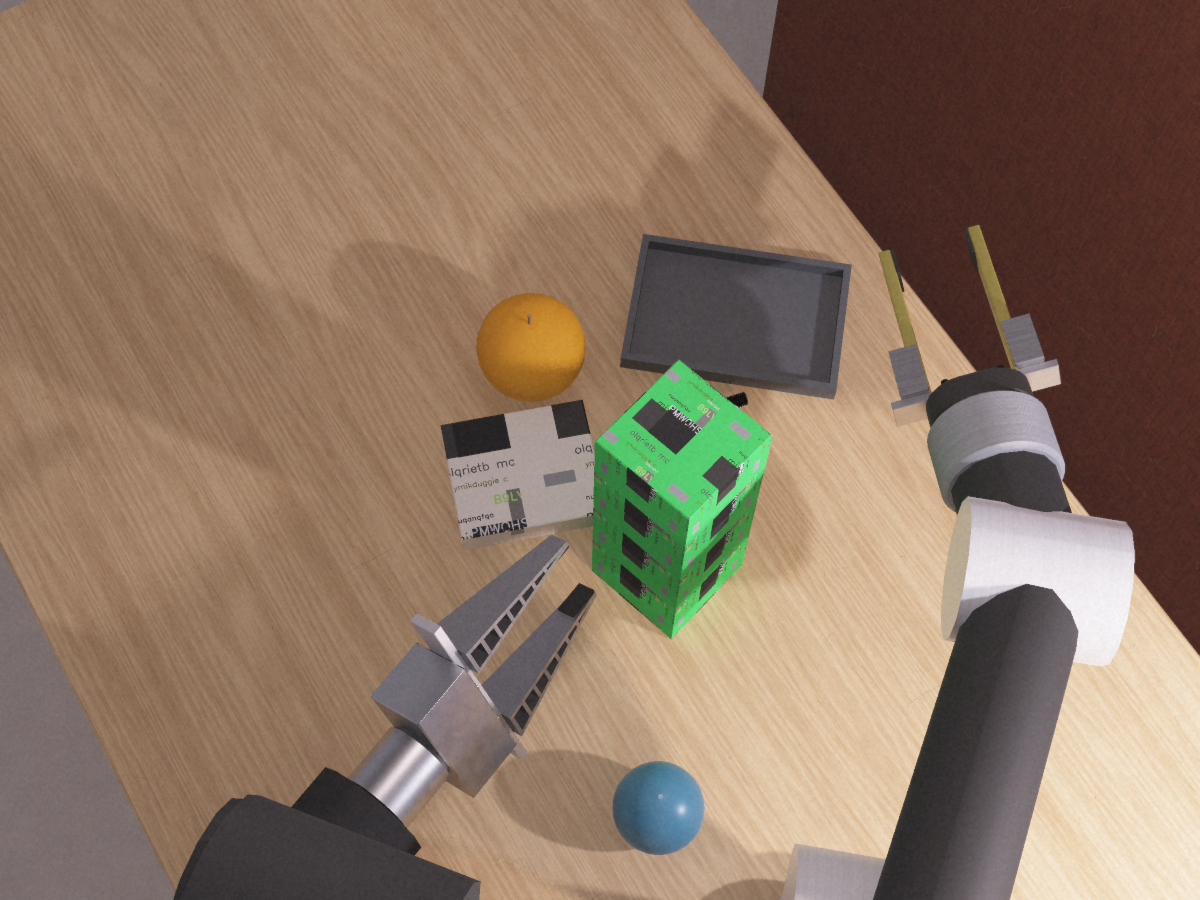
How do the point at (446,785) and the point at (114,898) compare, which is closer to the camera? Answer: the point at (446,785)
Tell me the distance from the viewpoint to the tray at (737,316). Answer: 1.266 m
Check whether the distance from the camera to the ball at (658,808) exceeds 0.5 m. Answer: yes
